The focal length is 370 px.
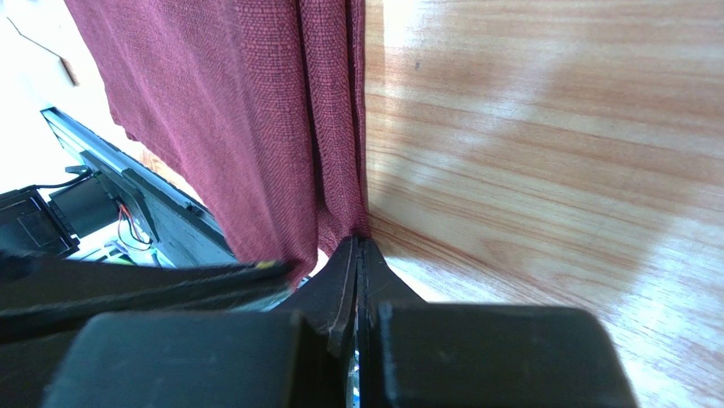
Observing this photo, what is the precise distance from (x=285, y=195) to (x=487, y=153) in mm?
80

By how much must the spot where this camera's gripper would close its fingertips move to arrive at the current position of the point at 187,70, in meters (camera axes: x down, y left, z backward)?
(-0.081, 0.082, -0.026)

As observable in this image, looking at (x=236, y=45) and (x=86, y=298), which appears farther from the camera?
(x=236, y=45)

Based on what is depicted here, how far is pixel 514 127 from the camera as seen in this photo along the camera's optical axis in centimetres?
8.6

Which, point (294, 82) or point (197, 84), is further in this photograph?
point (197, 84)

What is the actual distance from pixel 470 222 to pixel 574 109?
0.145 feet

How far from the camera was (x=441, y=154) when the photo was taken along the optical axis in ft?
0.341

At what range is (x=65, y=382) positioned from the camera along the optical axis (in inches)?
1.22

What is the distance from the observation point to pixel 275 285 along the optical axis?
137 millimetres

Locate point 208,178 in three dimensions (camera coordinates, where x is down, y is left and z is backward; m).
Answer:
(-0.015, 0.090, -0.221)

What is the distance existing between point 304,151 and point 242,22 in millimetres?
46

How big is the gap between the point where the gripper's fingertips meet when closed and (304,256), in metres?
0.023

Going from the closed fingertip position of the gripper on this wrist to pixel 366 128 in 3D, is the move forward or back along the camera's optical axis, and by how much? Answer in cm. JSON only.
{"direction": "back", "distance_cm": 3.1}

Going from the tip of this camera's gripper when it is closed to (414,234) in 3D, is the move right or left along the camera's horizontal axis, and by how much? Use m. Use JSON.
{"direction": "right", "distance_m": 0.021}

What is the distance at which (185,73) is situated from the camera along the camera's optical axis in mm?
178

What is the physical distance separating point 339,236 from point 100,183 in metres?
0.426

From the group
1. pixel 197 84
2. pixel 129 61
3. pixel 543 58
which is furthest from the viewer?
pixel 129 61

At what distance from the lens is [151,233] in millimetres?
433

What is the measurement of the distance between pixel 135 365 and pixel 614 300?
0.102 metres

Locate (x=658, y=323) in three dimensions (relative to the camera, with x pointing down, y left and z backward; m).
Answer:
(0.029, -0.071, -0.085)

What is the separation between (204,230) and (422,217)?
0.817 feet

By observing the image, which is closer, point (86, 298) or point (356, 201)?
point (86, 298)

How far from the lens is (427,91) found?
0.317ft

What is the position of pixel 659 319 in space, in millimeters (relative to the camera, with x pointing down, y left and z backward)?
(27, -71, -85)

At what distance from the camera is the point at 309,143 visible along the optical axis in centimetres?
13.3

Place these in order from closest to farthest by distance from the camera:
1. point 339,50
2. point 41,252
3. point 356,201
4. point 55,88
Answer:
point 339,50
point 356,201
point 41,252
point 55,88

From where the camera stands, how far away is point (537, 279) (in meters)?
0.103
